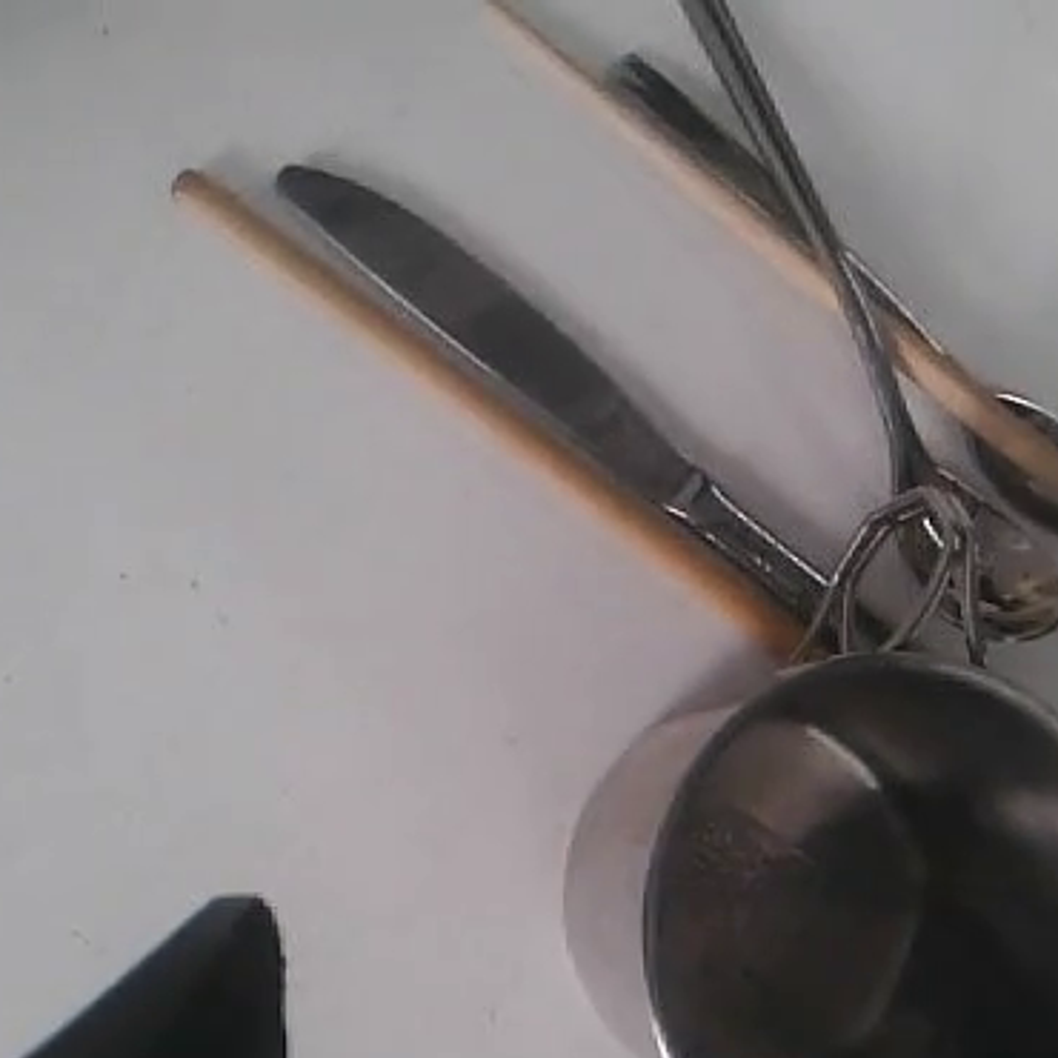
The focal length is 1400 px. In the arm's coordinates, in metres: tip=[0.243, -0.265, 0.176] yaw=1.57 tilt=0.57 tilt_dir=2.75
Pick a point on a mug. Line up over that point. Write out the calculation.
Mug: pixel (899, 919)
Where the gripper would land: (410, 918)
Offset right in the picture ≈ 0.099 m
Offset up in the picture ≈ 0.000 m
Picture right, in the arm's axes = (cos(yaw), sin(yaw)) = (cos(1.57), sin(1.57)) = (0.001, 1.000)
Picture up, in the arm's axes = (-sin(yaw), cos(yaw)) = (-1.000, 0.001)
Move = offset right × picture right + offset up × picture up = 0.099 × (0.001, 1.000) + 0.000 × (-1.000, 0.001) = (0.000, 0.099) m
New position = tip + move = (0.243, -0.265) + (0.000, 0.099) = (0.243, -0.166) m
Length of the move = √(0.000² + 0.099²) = 0.099 m
Lined up before moving (within 0.02 m)? 0.099 ≥ 0.02, so no
